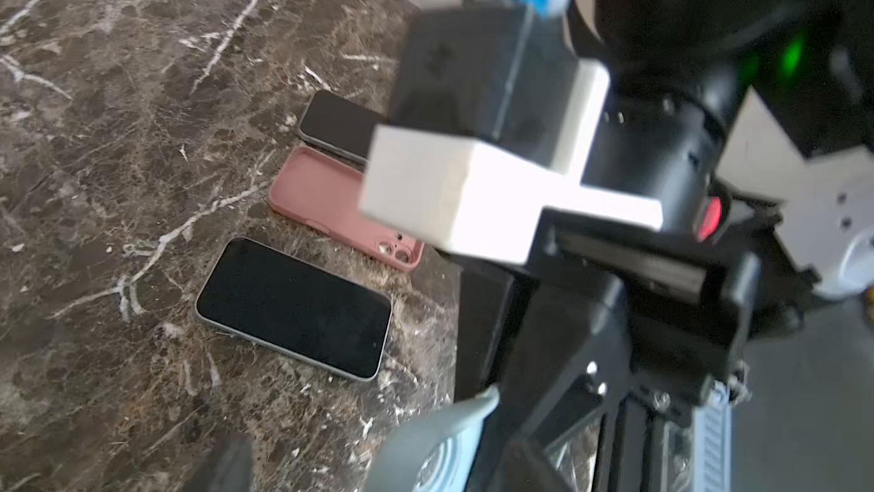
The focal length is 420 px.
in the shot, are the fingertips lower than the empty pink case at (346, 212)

yes

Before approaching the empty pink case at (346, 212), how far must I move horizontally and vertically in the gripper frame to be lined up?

left: 2.7 cm; down: 8.7 cm

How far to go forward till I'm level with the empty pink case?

29.0 cm

